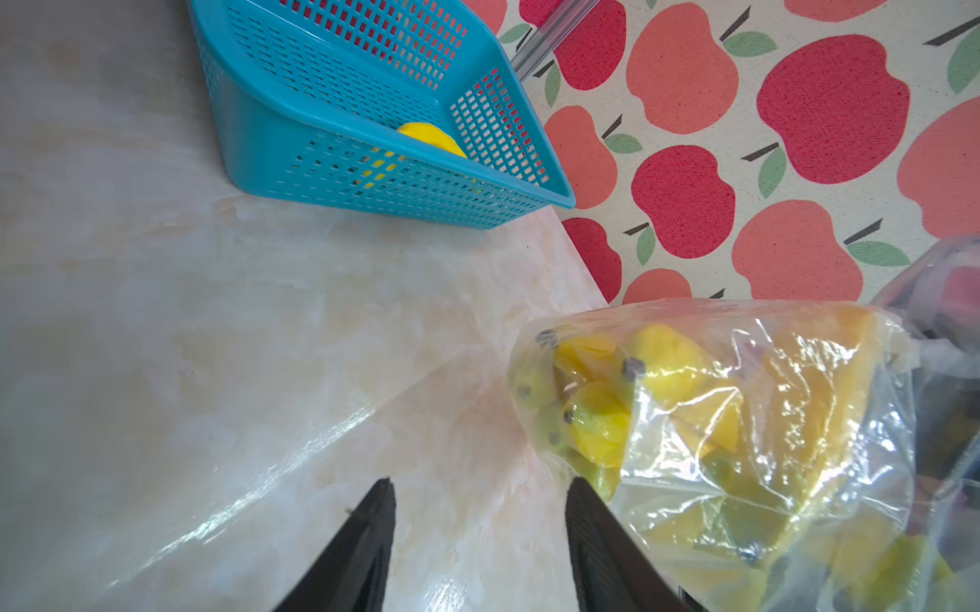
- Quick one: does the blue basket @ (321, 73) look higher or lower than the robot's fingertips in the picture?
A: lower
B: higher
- B: higher
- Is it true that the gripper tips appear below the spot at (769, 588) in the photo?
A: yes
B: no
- B: no
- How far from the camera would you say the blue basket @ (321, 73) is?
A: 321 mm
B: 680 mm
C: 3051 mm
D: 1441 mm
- A: 321 mm
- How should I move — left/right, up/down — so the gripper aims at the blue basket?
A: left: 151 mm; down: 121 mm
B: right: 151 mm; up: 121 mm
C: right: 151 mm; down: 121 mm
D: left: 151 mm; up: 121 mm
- D: left: 151 mm; up: 121 mm
